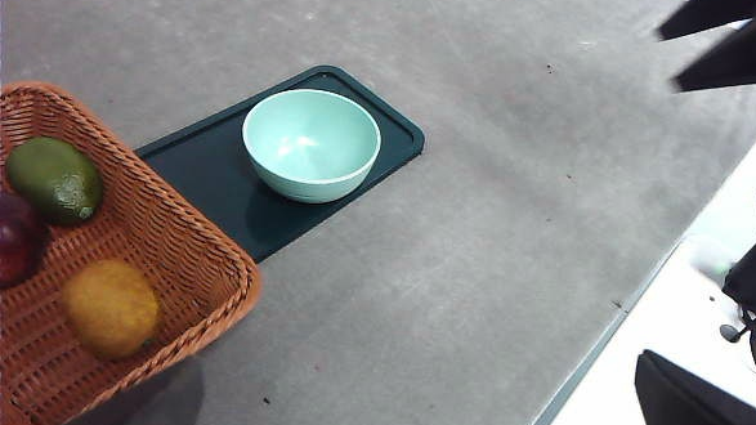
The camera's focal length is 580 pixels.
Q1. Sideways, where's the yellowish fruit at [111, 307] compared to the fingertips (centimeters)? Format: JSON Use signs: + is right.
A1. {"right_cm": -20.5}

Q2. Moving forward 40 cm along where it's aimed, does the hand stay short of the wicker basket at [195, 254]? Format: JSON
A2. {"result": false}

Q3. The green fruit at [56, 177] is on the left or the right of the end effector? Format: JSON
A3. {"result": "left"}

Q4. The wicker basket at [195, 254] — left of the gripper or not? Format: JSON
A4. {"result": true}

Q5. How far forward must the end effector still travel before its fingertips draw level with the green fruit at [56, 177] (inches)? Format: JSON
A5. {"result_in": 12.5}

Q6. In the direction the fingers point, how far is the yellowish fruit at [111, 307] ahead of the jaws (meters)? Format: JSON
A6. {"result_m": 0.239}

